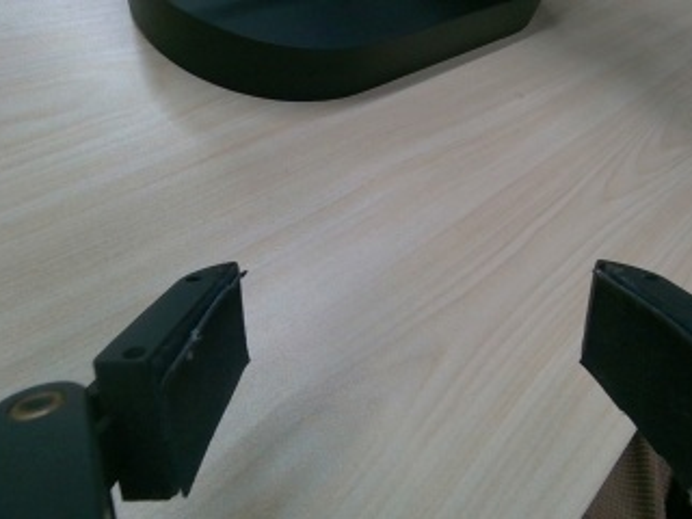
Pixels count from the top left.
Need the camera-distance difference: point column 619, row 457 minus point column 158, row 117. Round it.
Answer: -4 centimeters
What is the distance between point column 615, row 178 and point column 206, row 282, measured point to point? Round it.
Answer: 24 centimeters
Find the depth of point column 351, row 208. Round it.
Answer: 20 centimeters
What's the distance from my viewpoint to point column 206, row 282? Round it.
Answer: 9 centimeters
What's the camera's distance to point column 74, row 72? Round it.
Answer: 21 centimeters
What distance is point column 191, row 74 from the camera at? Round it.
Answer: 22 centimeters
